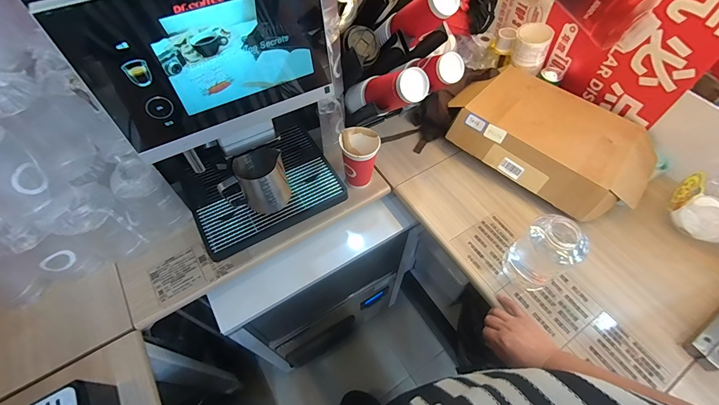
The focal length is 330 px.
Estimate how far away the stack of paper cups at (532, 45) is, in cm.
86.9
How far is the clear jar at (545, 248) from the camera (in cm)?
62.7
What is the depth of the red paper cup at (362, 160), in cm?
75.7
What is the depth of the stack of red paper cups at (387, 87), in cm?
73.1
